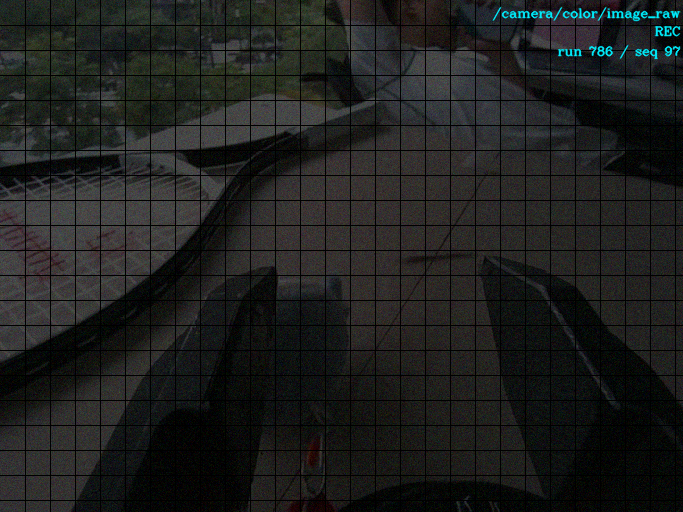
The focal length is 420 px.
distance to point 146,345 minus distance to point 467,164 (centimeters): -23.8
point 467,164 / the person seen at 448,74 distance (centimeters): 49.3
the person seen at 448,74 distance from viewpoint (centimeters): 87.9
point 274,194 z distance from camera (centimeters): 40.3
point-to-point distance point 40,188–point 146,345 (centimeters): 22.9
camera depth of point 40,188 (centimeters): 37.0
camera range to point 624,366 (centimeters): 6.2
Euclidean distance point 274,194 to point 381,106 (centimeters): 24.4
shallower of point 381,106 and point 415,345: point 415,345
